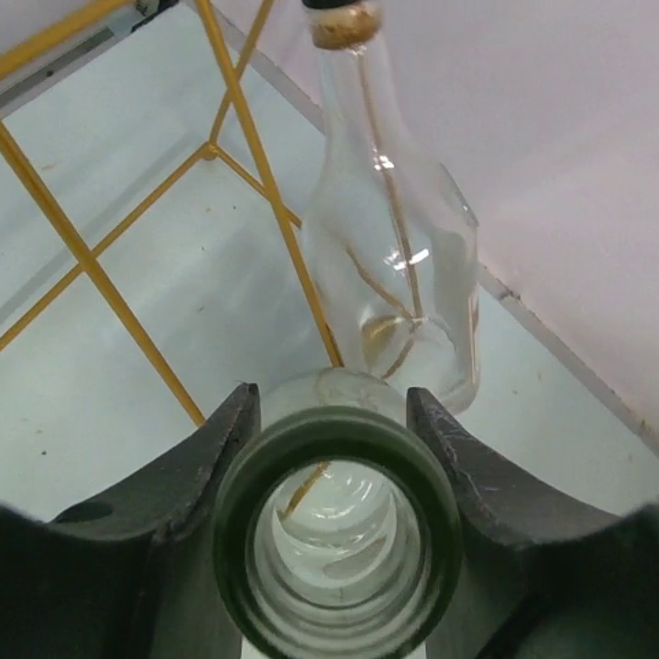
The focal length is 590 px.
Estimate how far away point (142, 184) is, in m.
0.380
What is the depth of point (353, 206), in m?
0.268
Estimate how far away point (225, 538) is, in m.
0.080
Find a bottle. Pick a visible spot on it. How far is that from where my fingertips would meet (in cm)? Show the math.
Where the fingertips would meet: at (339, 401), depth ~ 14.9 cm
Bottle: at (390, 225), depth ~ 27.3 cm
Ahead = object depth - fingertip depth = 27.3 - 14.9 = 12.4 cm
Right of the fingertips ~ 2.2 cm
Down from the fingertips ~ -6.6 cm
Total distance = sqrt(ahead**2 + right**2 + down**2) = sqrt(12.4**2 + 2.2**2 + (-6.6)**2) = 14.2 cm
